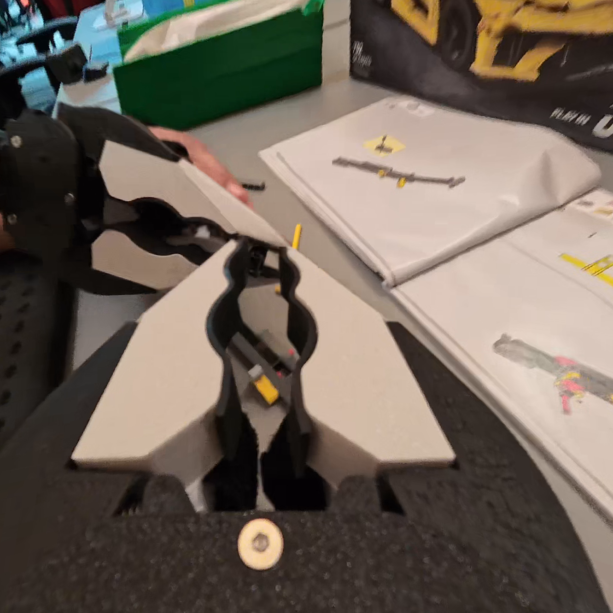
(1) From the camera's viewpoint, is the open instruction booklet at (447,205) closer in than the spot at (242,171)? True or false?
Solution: true
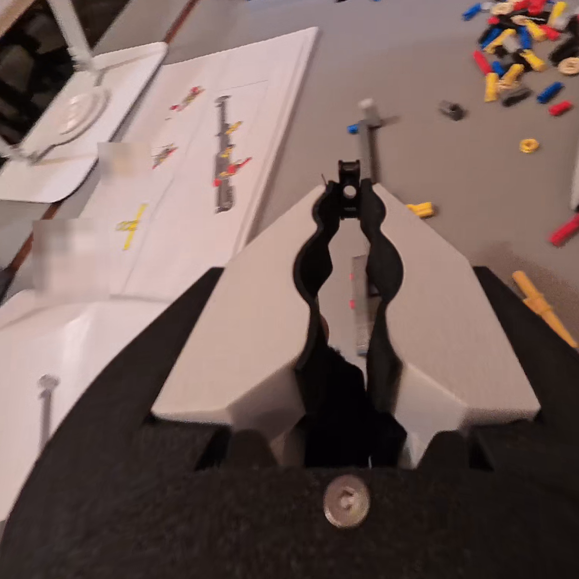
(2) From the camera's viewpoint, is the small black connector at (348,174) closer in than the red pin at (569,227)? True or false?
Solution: true
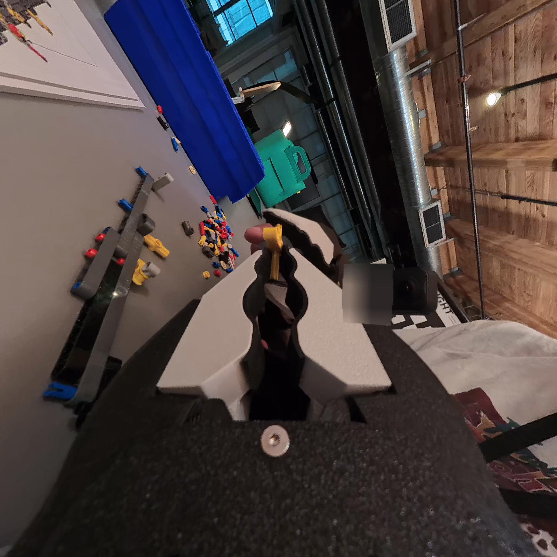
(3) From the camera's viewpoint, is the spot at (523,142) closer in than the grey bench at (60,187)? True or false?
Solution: false
